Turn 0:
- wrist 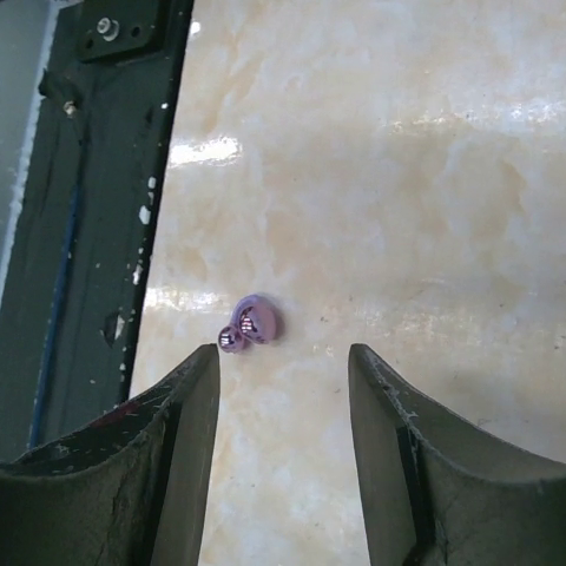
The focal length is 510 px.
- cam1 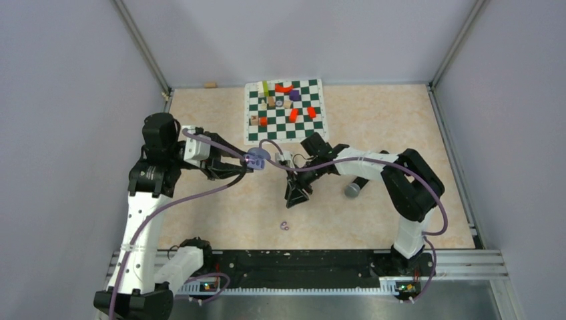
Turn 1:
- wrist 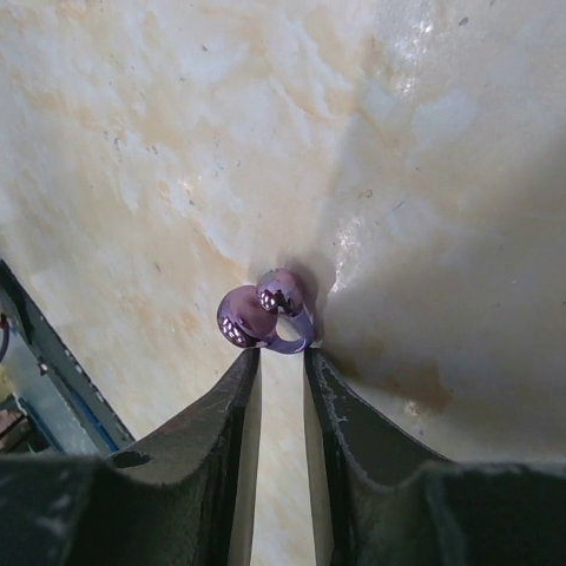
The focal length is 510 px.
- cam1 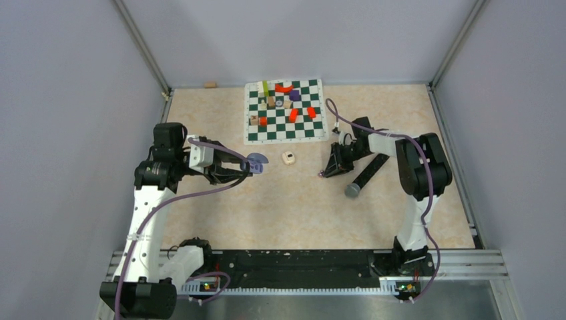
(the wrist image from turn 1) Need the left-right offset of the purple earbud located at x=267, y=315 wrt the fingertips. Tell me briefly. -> Probably 0.4 cm left.
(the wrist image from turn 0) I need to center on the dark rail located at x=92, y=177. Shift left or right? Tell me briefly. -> Going by the photo, left.
